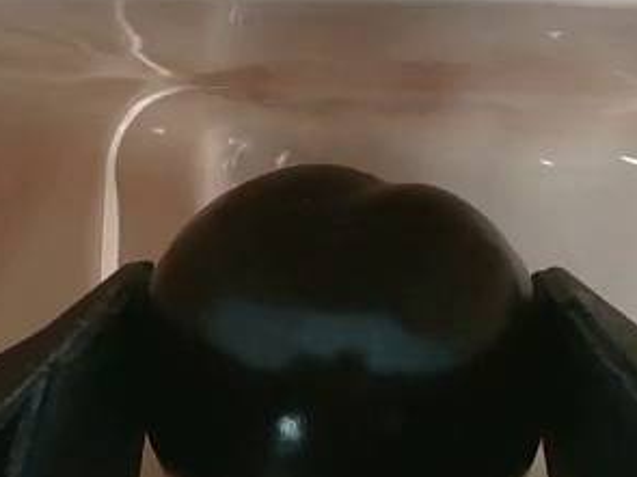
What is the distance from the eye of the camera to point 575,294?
0.129 metres

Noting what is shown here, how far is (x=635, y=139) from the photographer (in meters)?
0.201

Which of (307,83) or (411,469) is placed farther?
(307,83)

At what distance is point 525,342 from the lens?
12.3cm

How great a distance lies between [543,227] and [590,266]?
1.5 centimetres

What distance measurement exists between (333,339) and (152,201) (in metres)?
0.124

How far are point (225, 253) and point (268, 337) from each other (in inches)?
0.60

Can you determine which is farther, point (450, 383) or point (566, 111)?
point (566, 111)

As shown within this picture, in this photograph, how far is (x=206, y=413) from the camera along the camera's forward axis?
117mm

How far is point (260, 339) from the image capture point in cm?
11.4

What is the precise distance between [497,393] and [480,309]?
1.2cm

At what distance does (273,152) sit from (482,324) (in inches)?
4.54

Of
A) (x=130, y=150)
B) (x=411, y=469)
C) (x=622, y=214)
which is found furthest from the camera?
(x=130, y=150)

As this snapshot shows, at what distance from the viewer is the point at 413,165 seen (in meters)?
0.212

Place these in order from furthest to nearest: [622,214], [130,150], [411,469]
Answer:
[130,150] → [622,214] → [411,469]

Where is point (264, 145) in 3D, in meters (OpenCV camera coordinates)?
(-0.014, -0.025, 0.222)

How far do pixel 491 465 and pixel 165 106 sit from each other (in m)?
0.140

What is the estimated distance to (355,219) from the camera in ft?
0.397

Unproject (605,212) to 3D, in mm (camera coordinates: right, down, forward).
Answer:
(70, -6, 203)

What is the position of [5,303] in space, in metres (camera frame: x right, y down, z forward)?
(-0.067, 0.014, 0.185)

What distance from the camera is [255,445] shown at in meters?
0.113

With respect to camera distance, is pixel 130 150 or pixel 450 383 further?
pixel 130 150

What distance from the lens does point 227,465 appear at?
0.116 m
